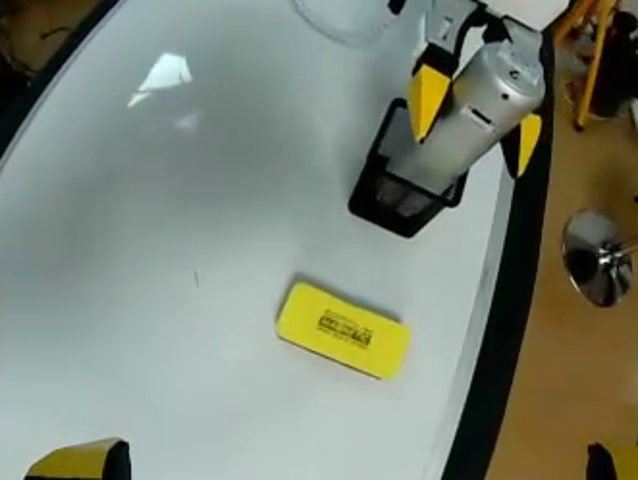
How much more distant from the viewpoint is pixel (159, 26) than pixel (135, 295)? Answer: about 4.3 inches
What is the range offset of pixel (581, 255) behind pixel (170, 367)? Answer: about 36.8 inches
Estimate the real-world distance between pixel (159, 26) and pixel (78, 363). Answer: about 16.6 inches
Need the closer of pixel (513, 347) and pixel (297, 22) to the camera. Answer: pixel (513, 347)
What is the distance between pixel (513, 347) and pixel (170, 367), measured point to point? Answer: about 13.1 inches
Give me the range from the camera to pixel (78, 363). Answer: about 12.9 inches
